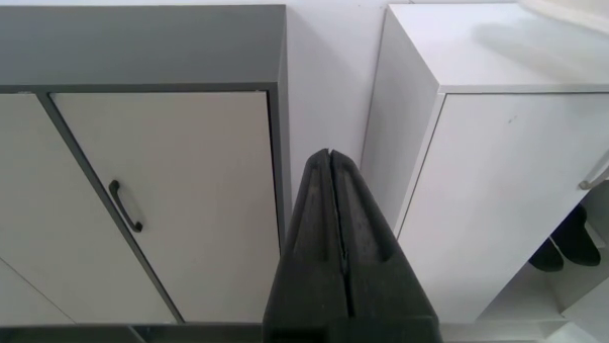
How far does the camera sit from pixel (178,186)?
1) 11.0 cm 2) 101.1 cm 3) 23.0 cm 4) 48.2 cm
4

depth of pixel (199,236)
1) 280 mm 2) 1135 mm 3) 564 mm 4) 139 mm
3

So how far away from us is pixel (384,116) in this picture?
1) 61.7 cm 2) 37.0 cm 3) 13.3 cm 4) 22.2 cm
1

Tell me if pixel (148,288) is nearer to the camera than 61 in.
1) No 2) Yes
2

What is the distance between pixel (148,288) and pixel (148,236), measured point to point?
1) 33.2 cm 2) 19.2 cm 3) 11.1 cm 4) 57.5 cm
2

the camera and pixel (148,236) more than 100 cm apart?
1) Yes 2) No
2

